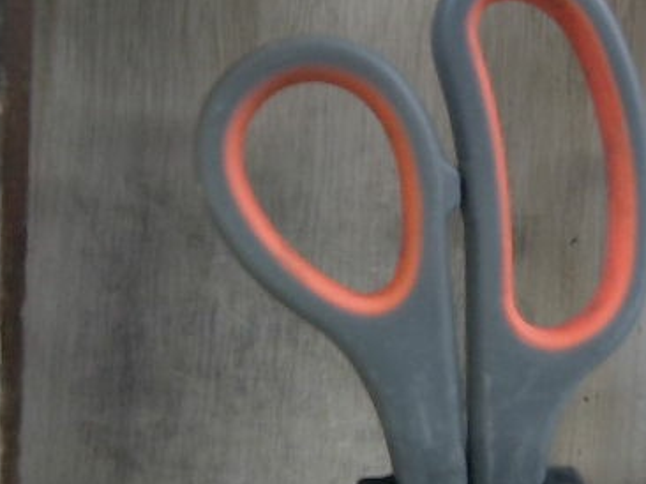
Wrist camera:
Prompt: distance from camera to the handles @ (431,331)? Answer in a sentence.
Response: The estimated depth of the handles @ (431,331) from the camera is 13.5cm.

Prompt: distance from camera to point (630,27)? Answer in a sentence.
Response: The estimated depth of point (630,27) from the camera is 21.2cm.

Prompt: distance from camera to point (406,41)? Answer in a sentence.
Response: The estimated depth of point (406,41) from the camera is 21.4cm.

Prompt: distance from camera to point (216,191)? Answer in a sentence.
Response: The estimated depth of point (216,191) from the camera is 13.7cm.

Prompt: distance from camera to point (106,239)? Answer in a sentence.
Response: The estimated depth of point (106,239) from the camera is 21.6cm.

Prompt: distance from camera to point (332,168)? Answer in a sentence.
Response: The estimated depth of point (332,168) from the camera is 21.5cm.

